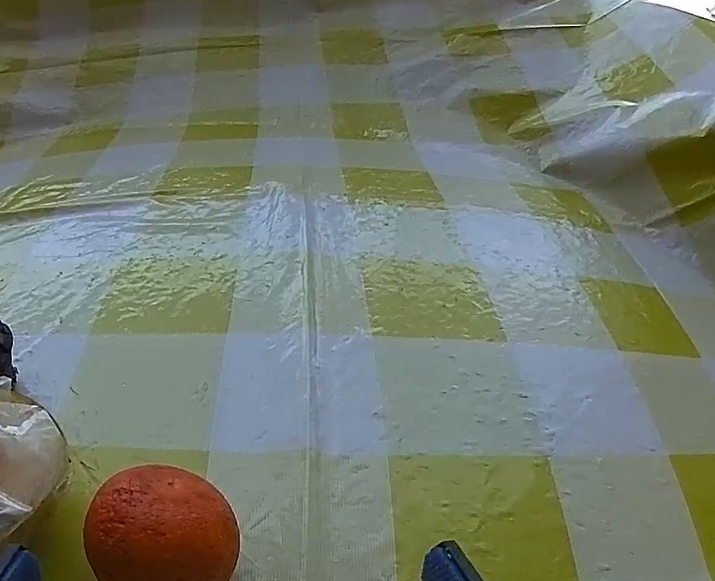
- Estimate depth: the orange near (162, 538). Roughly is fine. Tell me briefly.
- The camera is 10 centimetres from the orange near (162, 538).
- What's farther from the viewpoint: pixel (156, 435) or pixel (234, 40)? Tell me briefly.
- Pixel (234, 40) is farther.
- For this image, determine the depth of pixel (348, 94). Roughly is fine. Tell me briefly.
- The depth is 43 centimetres.
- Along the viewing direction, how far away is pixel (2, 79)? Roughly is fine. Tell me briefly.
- The depth is 41 centimetres.
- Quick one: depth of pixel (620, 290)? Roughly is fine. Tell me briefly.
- It's 26 centimetres away.
